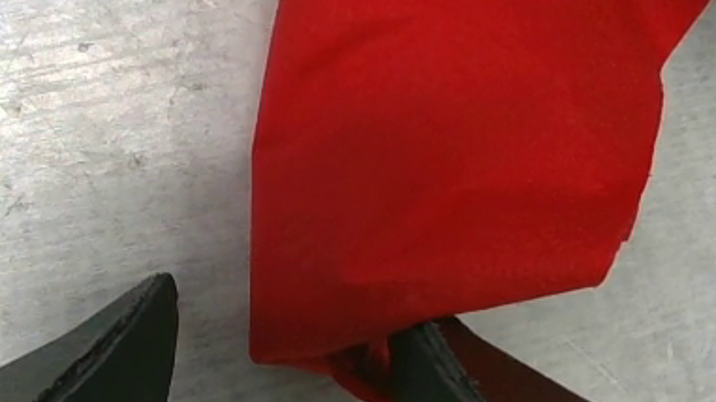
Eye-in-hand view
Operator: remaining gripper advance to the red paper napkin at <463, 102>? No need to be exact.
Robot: Approximately 2cm
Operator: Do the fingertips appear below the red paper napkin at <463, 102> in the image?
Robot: Yes
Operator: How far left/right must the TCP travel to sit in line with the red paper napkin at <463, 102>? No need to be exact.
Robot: 3cm to the right
